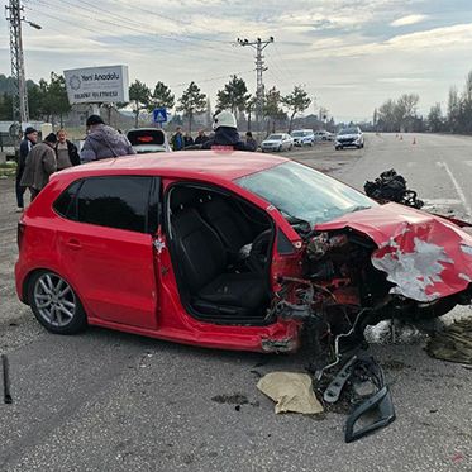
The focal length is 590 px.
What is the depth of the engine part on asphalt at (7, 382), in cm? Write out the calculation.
Edge pixels: (5, 354), (8, 404)
Physical size ≈ 33.8 cm
Size in the image = √((8 − 5)² + (404 − 354)²) = 50 px
Depth = focal length × physical size ÷ size in the image = 590 × 33.8 ÷ 50 = 398.8 cm
